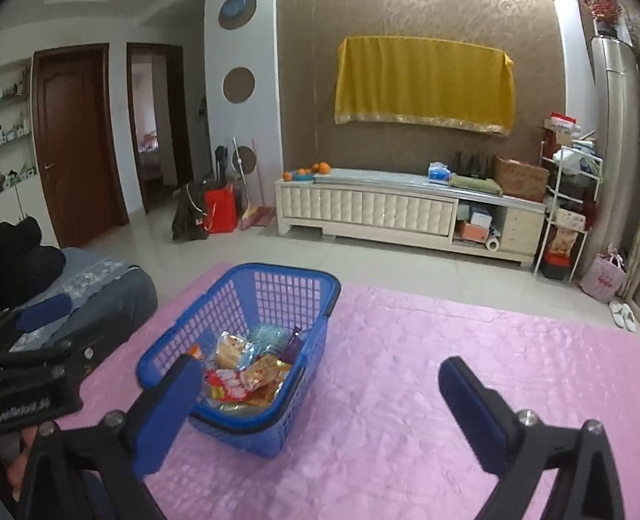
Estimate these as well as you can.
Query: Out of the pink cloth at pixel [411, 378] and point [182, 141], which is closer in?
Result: Going with the pink cloth at pixel [411, 378].
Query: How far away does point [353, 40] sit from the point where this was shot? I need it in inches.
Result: The depth is 54.9 inches.
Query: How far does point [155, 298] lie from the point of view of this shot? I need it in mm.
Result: It's 776 millimeters away.
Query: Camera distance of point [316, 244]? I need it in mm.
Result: That's 1759 millimeters.
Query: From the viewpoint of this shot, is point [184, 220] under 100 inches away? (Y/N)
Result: Y
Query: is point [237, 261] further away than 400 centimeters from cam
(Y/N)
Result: N
